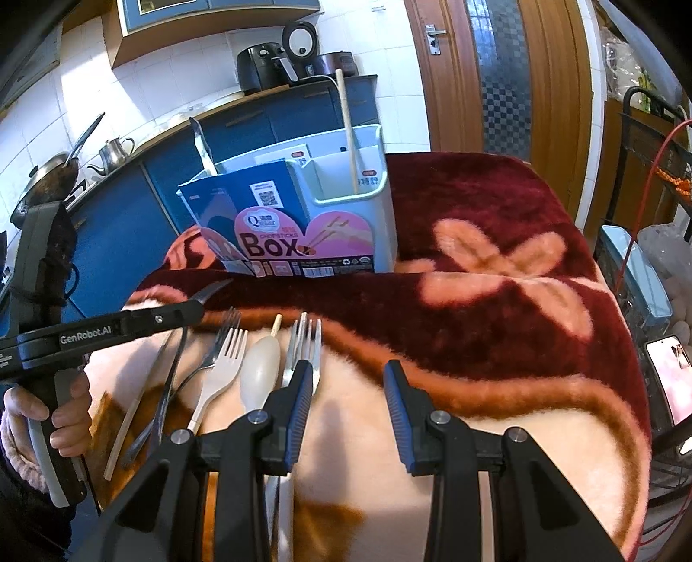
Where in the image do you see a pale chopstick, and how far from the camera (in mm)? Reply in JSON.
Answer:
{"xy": [348, 130], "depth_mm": 180}

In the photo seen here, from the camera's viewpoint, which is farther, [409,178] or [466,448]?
[409,178]

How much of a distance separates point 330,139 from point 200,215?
5.32 inches

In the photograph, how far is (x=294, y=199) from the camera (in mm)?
176

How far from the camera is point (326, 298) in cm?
20.9

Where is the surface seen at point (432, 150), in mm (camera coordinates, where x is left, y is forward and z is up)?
(-467, 1227, 815)

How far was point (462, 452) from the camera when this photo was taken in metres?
0.060

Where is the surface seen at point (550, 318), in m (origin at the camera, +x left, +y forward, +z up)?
(-0.144, 0.147, -0.013)

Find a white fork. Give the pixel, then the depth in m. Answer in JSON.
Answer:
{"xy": [225, 368], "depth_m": 0.179}

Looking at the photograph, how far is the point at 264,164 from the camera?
6.17 inches

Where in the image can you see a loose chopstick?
[121,435]

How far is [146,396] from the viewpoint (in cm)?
17.6

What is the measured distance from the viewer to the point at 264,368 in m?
0.158

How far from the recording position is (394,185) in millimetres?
333

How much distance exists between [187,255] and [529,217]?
1.509 feet

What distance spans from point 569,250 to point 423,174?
0.760 feet

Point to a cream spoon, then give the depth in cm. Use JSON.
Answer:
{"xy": [260, 376], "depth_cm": 15.4}

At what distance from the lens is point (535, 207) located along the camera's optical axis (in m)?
0.236

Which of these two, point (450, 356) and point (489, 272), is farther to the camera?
point (489, 272)

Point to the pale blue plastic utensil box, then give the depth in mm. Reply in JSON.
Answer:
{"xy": [368, 203], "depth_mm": 176}

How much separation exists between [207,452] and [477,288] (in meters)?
0.190

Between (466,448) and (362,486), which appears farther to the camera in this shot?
(362,486)
